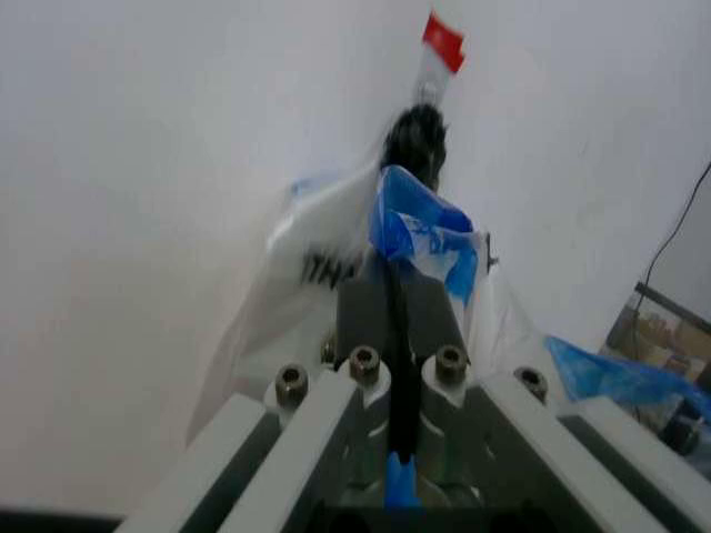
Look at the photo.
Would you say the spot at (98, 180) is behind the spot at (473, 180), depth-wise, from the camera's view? No.
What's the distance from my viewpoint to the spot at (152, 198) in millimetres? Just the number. 402
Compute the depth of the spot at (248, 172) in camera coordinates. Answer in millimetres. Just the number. 422
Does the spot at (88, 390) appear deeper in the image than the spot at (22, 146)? Yes.
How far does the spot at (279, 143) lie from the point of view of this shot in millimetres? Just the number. 423
